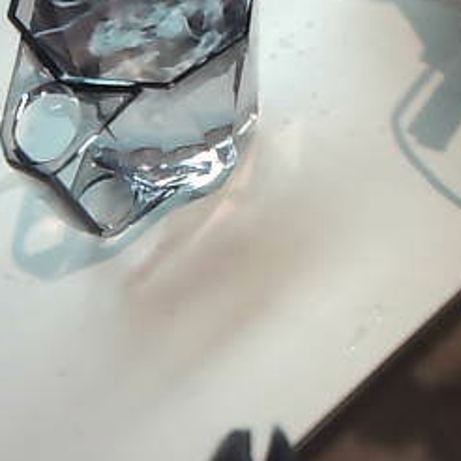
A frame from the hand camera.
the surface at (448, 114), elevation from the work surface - 0.000m.
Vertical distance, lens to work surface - 0.332m.
